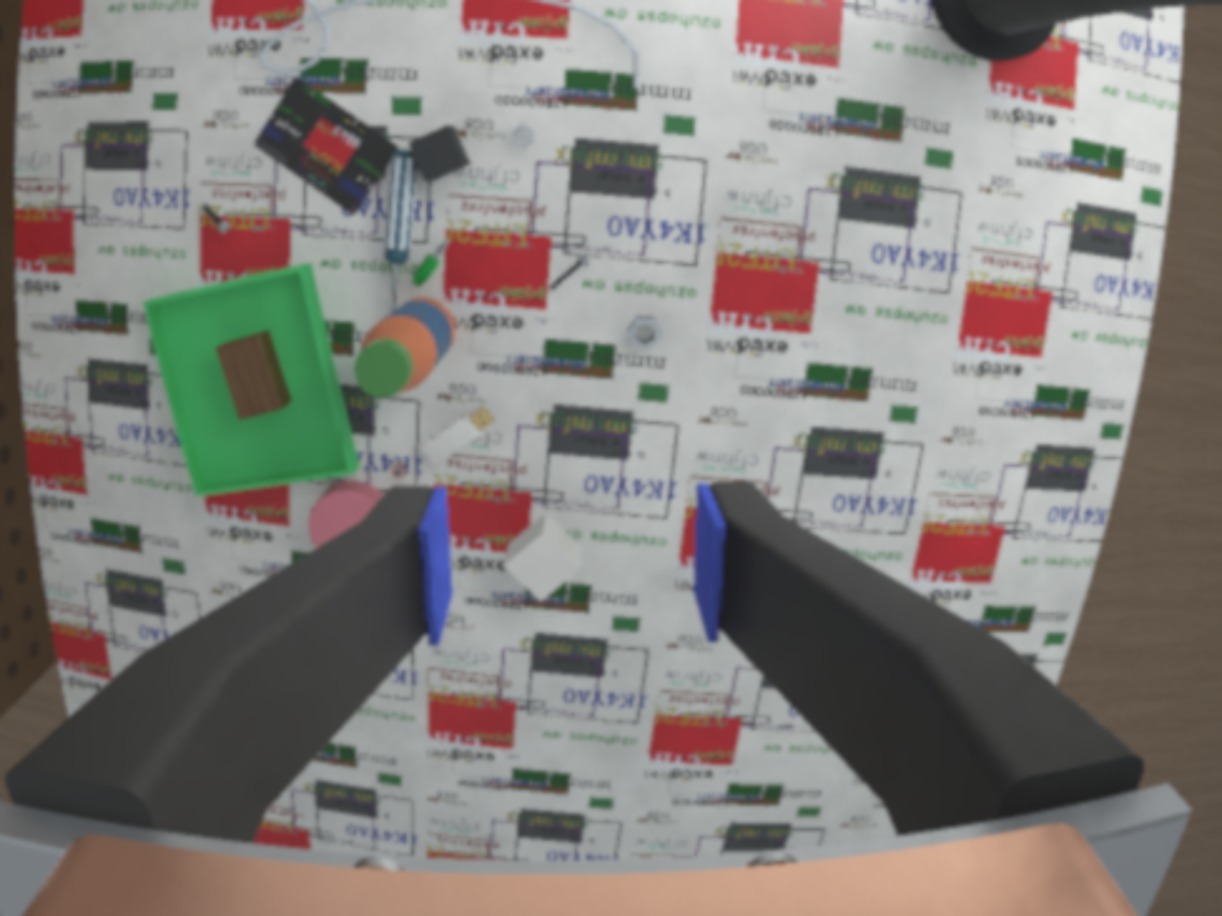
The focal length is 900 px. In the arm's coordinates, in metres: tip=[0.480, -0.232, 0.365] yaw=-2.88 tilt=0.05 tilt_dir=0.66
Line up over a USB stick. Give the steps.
USB stick: pixel (457, 435)
Where the gripper would land: (596, 270)
Error right in the image: about -0.092 m
Error up in the image: about -0.106 m
Image right, in the arm's axes = (cos(yaw), sin(yaw)) = (cos(-2.88), sin(-2.88)) = (-0.966, -0.259)
Image up, in the arm's axes = (-sin(yaw), cos(yaw)) = (0.259, -0.966)
Move = error right * image right + error up * image up = -0.092 * (-0.966, -0.259) + (-0.106) * (0.259, -0.966) = (0.061, 0.126) m
New position = tip + move = (0.480, -0.232) + (0.061, 0.126) = (0.541, -0.106) m
Distance to move = sqrt(0.061^2 + 0.126^2) = 0.140 m
Lined up before moving (within 0.02 m)? 0.140 >= 0.02, so no
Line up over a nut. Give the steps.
Nut: pixel (648, 342)
Where the gripper would land: (596, 270)
Error right in the image: about 0.032 m
Error up in the image: about -0.045 m
Image right, in the arm's axes = (cos(yaw), sin(yaw)) = (cos(-2.88), sin(-2.88)) = (-0.966, -0.259)
Image up, in the arm's axes = (-sin(yaw), cos(yaw)) = (0.259, -0.966)
Move = error right * image right + error up * image up = 0.032 * (-0.966, -0.259) + (-0.045) * (0.259, -0.966) = (-0.043, 0.035) m
New position = tip + move = (0.480, -0.232) + (-0.043, 0.035) = (0.437, -0.197) m
Distance to move = sqrt((-0.043)^2 + 0.035^2) = 0.055 m
Lined up before moving (within 0.02 m)? 0.055 >= 0.02, so no
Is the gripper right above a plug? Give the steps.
Plug: pixel (427, 267)
Where the gripper would land: (596, 270)
Error right in the image: about -0.106 m
Error up in the image: about 0.006 m
Image right, in the arm's axes = (cos(yaw), sin(yaw)) = (cos(-2.88), sin(-2.88)) = (-0.966, -0.259)
Image up, in the arm's axes = (-sin(yaw), cos(yaw)) = (0.259, -0.966)
Move = error right * image right + error up * image up = -0.106 * (-0.966, -0.259) + 0.006 * (0.259, -0.966) = (0.104, 0.022) m
New position = tip + move = (0.480, -0.232) + (0.104, 0.022) = (0.584, -0.210) m
Distance to move = sqrt(0.104^2 + 0.022^2) = 0.106 m
Lined up (within 0.02 m)? 0.106 >= 0.02, so no
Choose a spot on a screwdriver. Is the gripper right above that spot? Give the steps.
Screwdriver: pixel (400, 214)
Where the gripper would land: (596, 270)
Error right in the image: about -0.121 m
Error up in the image: about 0.040 m
Image right, in the arm's axes = (cos(yaw), sin(yaw)) = (cos(-2.88), sin(-2.88)) = (-0.966, -0.259)
Image up, in the arm's axes = (-sin(yaw), cos(yaw)) = (0.259, -0.966)
Move = error right * image right + error up * image up = -0.121 * (-0.966, -0.259) + 0.040 * (0.259, -0.966) = (0.127, -0.007) m
New position = tip + move = (0.480, -0.232) + (0.127, -0.007) = (0.607, -0.239) m
Distance to move = sqrt(0.127^2 + (-0.007)^2) = 0.127 m
Lined up (within 0.02 m)? 0.127 >= 0.02, so no
